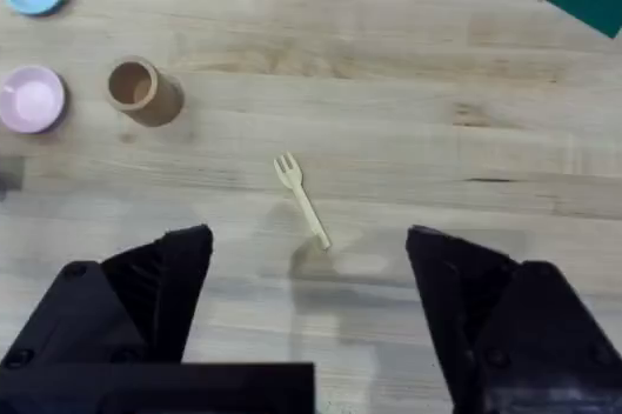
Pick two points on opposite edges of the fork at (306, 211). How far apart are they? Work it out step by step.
True size ≈ 11.1 cm
Edge pixels: (282, 155), (322, 248)
Size in pixels = √((322 − 282)² + (248 − 155)²) = 101 px
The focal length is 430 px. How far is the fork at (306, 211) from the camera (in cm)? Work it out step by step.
Distance from the camera = focal length × true size / size in pixels = 430 × 11.1 / 101 = 47.3 cm
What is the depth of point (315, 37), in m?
0.487
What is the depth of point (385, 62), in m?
0.480
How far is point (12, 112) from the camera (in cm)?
49.0
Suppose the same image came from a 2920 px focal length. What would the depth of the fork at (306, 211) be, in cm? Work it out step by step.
Distance from the camera = focal length × true size / size in pixels = 2920 × 11.1 / 101 = 320.9 cm
